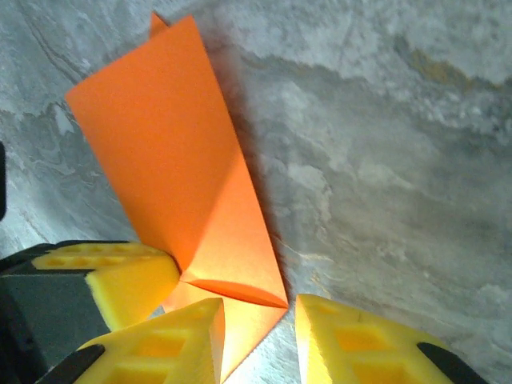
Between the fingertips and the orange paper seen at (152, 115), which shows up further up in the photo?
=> the orange paper seen at (152, 115)
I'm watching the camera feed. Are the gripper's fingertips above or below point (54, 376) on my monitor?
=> above
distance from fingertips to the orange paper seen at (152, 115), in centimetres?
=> 7.9 centimetres
